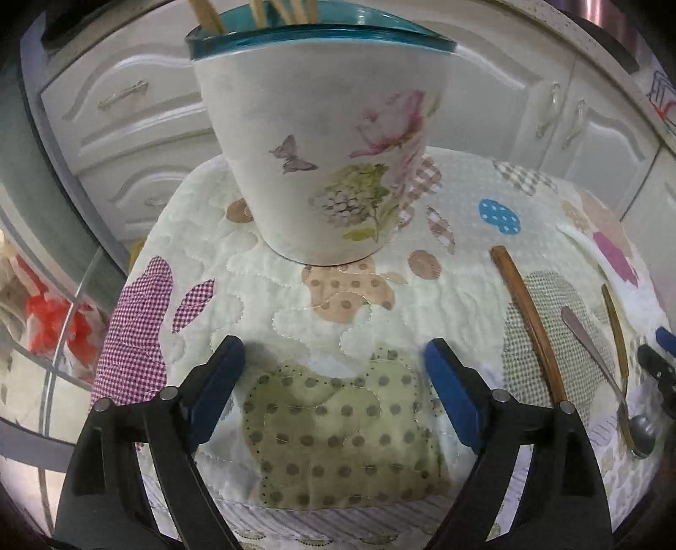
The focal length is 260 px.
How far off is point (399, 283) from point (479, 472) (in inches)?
4.08

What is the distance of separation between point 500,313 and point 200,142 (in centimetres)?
40.1

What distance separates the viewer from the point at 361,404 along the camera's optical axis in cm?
9.9

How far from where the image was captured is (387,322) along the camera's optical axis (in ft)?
0.402

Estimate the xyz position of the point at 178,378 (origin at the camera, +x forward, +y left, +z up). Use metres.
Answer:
(0.102, 0.074, -0.049)

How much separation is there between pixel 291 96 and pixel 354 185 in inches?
1.70

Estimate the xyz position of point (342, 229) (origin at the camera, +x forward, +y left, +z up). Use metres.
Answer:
(0.119, -0.004, 0.021)

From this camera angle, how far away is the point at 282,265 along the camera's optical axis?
143 mm

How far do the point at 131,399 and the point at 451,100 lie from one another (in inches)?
17.09

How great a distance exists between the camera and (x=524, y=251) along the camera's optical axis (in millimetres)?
153

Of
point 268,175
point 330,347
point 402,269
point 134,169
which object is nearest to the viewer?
point 268,175

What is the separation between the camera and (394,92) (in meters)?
0.065

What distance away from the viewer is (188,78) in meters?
0.220

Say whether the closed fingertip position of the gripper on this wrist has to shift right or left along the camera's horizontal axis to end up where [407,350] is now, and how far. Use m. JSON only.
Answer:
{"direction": "right", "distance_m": 0.034}

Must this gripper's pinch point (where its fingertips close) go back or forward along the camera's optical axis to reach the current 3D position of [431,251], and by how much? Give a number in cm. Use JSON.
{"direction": "forward", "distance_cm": 2.0}

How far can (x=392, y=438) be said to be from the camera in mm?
90

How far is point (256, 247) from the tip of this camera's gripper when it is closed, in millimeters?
73

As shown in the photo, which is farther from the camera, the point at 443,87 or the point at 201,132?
the point at 201,132

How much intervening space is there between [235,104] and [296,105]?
2.2 cm

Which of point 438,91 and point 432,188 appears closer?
point 438,91

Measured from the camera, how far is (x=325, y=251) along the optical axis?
13.2cm

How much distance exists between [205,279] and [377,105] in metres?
0.123

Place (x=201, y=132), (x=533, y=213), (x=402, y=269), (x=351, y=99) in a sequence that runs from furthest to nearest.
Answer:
(x=201, y=132) → (x=533, y=213) → (x=402, y=269) → (x=351, y=99)

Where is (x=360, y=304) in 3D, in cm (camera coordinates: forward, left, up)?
(12.8, -1.3, -1.4)

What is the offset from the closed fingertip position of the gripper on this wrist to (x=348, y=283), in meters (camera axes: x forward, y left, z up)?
(0.006, -0.008, 0.031)

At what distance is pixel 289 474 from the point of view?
81mm

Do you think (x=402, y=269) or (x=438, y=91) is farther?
(x=402, y=269)
